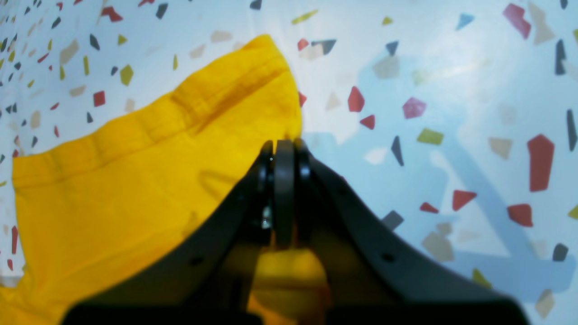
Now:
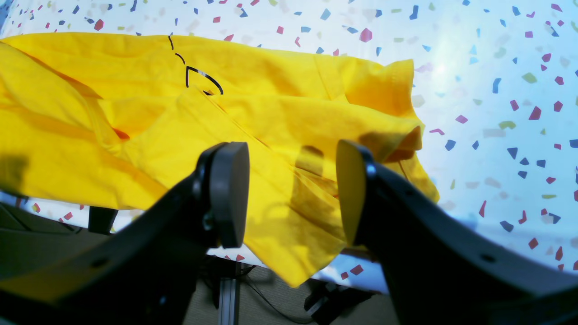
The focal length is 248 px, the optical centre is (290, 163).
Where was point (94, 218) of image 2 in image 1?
out of view
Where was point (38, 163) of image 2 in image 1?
out of view
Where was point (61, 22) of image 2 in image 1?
out of view
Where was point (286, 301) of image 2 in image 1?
out of view
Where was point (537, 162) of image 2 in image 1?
out of view
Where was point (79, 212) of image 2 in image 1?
out of view
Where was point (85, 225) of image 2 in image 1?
out of view
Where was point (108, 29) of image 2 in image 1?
out of view
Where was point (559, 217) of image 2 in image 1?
out of view
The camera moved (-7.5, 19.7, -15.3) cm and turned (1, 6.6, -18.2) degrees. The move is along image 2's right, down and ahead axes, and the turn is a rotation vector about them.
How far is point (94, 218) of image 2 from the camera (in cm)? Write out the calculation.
Match in image 1: out of view, so can't triangulate
Depth ≈ 26.2 cm
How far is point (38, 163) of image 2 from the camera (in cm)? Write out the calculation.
Match in image 1: out of view, so can't triangulate
Depth ≈ 26.5 cm
